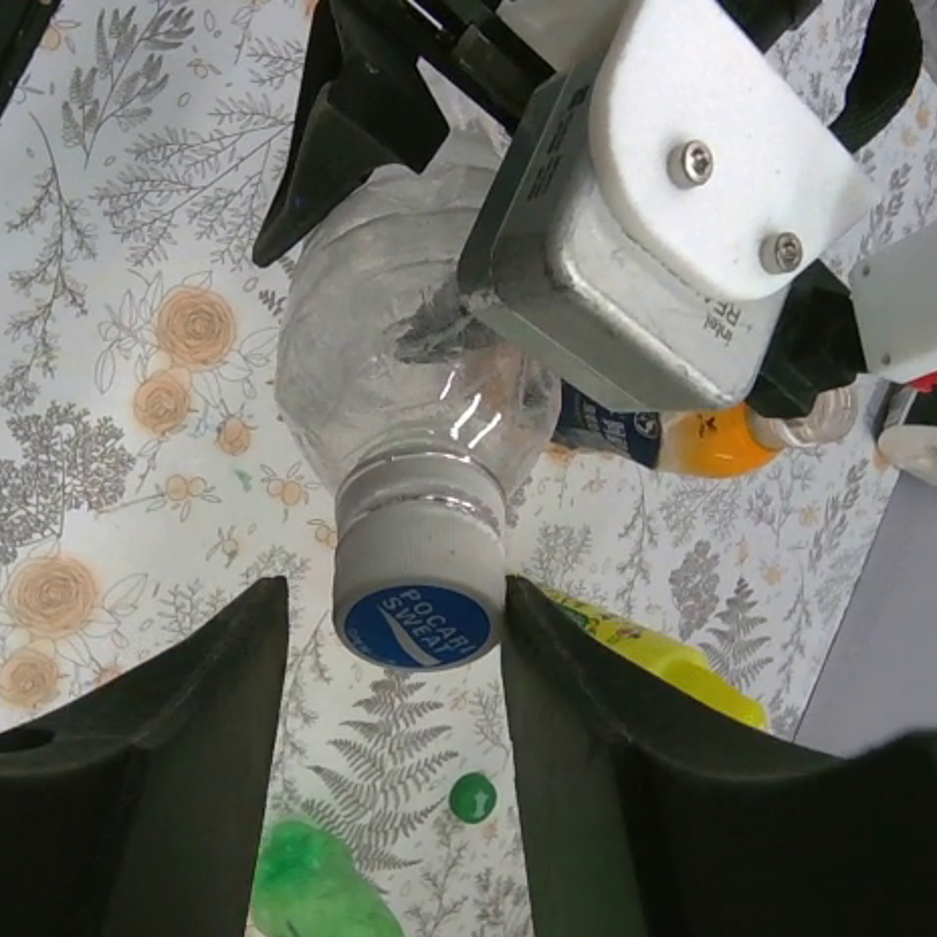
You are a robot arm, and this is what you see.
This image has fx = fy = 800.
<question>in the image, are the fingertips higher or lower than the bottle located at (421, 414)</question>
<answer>Lower</answer>
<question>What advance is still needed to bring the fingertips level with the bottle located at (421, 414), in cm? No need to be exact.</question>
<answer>Around 3 cm</answer>
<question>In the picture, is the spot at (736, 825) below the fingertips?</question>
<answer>Yes</answer>
